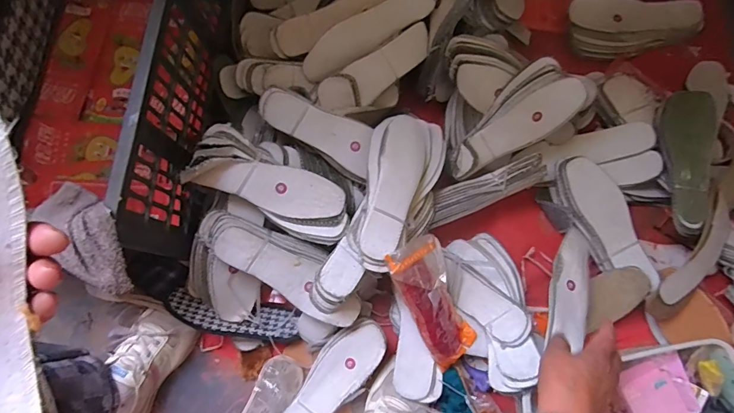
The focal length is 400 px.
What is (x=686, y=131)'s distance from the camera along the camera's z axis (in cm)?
62.8

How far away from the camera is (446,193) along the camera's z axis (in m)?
0.617

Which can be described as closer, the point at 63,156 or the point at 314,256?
the point at 314,256

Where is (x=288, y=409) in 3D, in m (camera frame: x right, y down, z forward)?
(-0.114, 0.297, 0.583)

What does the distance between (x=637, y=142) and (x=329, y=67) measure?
51.5cm

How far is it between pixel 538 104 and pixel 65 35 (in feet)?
2.533

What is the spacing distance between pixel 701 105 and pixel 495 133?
1.047ft

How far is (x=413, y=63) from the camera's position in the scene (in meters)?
0.648

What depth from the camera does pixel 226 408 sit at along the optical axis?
2.037ft

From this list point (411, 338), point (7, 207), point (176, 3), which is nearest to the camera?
point (7, 207)

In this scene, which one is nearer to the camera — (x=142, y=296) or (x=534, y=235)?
(x=142, y=296)

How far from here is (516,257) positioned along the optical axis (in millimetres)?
656

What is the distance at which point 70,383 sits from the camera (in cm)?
47.9

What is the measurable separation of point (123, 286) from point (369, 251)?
27.8cm

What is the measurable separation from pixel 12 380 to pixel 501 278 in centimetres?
54.8

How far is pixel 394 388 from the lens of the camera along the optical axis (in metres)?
0.572

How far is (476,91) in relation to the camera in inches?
24.79

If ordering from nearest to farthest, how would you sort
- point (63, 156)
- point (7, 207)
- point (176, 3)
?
point (7, 207) → point (176, 3) → point (63, 156)

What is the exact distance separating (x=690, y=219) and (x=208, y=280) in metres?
0.718

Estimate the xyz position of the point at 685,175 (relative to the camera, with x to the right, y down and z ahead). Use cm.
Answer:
(47.8, -4.6, 59.8)

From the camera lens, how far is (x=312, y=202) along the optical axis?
559 millimetres

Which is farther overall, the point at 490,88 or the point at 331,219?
the point at 490,88

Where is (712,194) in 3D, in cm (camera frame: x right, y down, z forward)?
(52.7, -1.8, 60.6)
